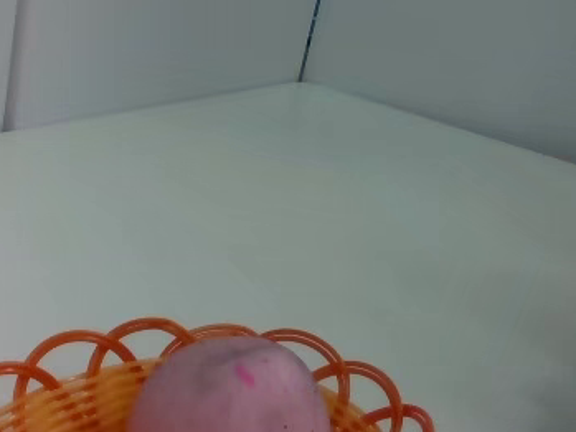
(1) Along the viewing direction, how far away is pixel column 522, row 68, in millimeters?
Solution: around 841 millimeters
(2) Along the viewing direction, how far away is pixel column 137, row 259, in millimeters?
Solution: around 483 millimeters
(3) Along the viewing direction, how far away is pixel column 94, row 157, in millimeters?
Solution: around 612 millimeters
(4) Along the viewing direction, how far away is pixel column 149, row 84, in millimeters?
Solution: around 724 millimeters
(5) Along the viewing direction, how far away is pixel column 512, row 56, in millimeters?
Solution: around 842 millimeters
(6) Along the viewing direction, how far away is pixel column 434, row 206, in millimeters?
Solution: around 654 millimeters
